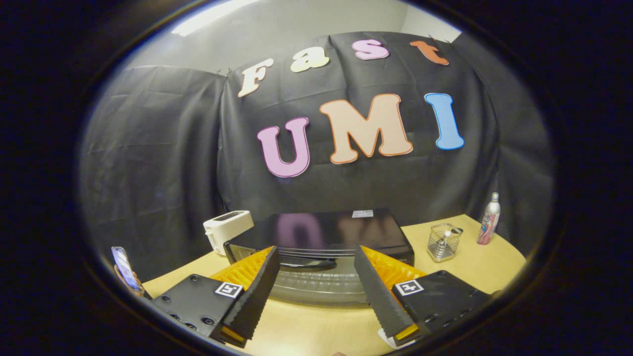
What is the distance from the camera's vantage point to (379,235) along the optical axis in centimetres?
25.3

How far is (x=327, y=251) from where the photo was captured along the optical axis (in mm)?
223

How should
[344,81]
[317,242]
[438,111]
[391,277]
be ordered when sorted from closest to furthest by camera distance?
[391,277] → [317,242] → [438,111] → [344,81]

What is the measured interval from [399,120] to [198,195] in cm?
110.6

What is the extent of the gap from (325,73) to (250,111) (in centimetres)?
49.6

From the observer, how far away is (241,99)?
82.2cm

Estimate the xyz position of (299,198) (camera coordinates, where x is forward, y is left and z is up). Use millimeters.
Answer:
(785, 105, -79)

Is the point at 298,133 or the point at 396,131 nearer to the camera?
the point at 396,131

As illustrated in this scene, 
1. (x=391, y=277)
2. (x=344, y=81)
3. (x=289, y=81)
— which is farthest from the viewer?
(x=289, y=81)

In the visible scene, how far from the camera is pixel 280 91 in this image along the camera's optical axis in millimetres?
731

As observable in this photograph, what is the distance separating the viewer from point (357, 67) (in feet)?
1.914

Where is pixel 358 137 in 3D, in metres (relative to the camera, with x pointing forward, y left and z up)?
(0.643, -0.159, 0.227)

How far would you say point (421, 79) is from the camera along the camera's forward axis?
49.8 centimetres

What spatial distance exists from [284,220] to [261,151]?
56.5 cm

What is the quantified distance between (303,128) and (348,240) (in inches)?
24.76

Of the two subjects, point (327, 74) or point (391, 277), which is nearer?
point (391, 277)

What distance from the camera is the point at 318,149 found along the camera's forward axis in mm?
712

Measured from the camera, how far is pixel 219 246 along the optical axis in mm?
502

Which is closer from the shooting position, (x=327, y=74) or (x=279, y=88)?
(x=327, y=74)

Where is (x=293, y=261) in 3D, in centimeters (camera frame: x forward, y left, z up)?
(21.5, 4.2, -13.3)

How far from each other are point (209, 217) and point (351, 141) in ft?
2.962

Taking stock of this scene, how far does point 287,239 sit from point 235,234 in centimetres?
42.2

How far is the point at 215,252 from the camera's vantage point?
0.545 meters
